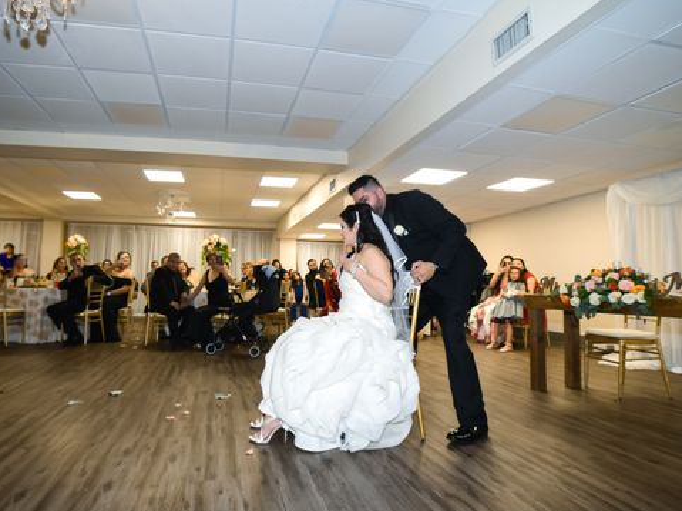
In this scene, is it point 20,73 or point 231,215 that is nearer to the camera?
point 20,73

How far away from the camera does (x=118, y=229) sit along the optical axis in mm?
12803

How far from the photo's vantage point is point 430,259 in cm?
258

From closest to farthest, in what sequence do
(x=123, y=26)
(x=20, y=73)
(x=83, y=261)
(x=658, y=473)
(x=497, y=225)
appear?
(x=658, y=473) < (x=123, y=26) < (x=20, y=73) < (x=83, y=261) < (x=497, y=225)

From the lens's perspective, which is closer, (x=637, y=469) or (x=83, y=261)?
(x=637, y=469)

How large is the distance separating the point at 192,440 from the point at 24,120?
4.94 m

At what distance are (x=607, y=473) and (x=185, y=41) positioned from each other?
4.12 meters

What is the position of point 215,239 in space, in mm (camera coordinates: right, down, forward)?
(-2140, -268, 6829)

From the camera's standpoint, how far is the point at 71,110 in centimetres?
467

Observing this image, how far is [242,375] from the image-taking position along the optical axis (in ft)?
14.0

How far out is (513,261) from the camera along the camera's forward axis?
7.55 m

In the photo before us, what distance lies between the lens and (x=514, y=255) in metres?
9.96

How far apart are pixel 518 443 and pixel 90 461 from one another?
2.39 meters

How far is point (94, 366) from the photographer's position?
4382mm

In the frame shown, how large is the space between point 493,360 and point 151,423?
4.52 meters

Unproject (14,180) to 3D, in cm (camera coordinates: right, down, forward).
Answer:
(-671, -155, 792)

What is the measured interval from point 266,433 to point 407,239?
4.73ft

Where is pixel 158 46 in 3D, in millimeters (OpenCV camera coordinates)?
(-1602, -1830, 3459)

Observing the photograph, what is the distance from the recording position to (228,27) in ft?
10.6

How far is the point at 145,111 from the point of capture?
15.6 feet

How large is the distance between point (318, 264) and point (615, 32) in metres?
12.0

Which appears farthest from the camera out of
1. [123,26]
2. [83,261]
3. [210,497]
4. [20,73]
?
[83,261]

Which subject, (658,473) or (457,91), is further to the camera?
(457,91)
